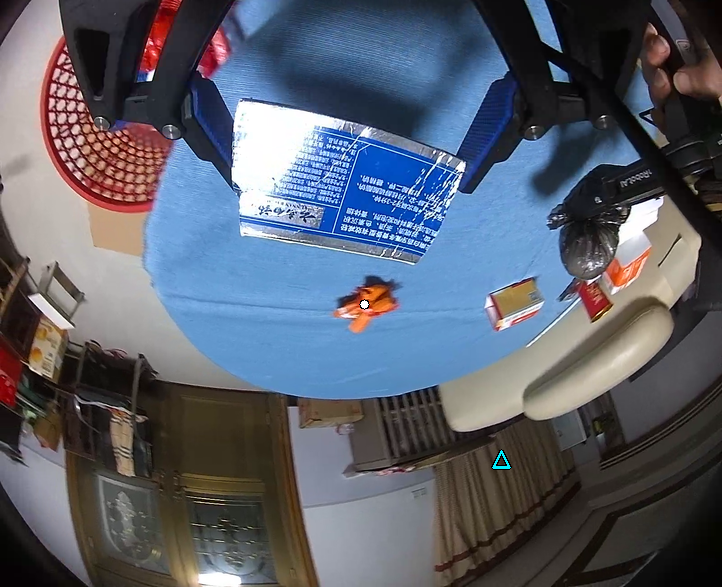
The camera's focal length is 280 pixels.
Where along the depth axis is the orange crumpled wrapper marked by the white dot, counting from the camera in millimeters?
It's roughly 306 mm from the lens.

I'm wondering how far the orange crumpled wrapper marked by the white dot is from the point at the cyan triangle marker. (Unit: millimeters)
approx 3658 mm

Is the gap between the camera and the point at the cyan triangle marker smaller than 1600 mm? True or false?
False.

